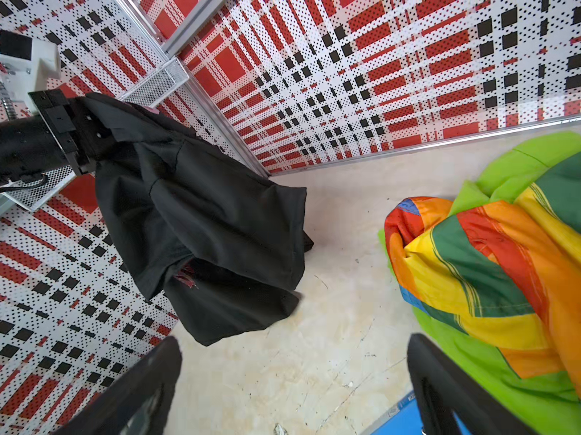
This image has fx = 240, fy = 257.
**I'd like the distance from the camera to point (231, 257). (in cm) Tell me briefly.**
Point (231, 257) lies at roughly 27.7 centimetres from the camera.

**Could you work out the distance between point (367, 250) and point (138, 266) (cm)? Tell me briefly.**
The distance separating point (367, 250) and point (138, 266) is roughly 36.4 centimetres.

**If I'm looking through this camera, how far away is point (513, 351) (cm)? Tell me briefly.**
By my estimate, point (513, 351) is 20.3 centimetres from the camera.

**Next, the distance between point (486, 183) and point (231, 257). (in cm) Use a full sentence.**
The vector from point (486, 183) to point (231, 257) has a length of 35.6 centimetres.

**From the camera, how far is point (138, 266) (cm)? Tell me briefly.**
Measured from the camera, point (138, 266) is 31.5 centimetres away.

**Give me the depth of point (367, 250). (in cm) Tell me briefly.**
In camera coordinates, point (367, 250) has a depth of 45.5 centimetres.

**distance point (440, 268) and point (301, 318)
(in cm) Tell me briefly.**
The estimated distance from point (301, 318) to point (440, 268) is 26.8 centimetres.

**what depth is point (301, 318) at
(in cm) Tell me briefly.**
The image puts point (301, 318) at a depth of 44.7 centimetres.

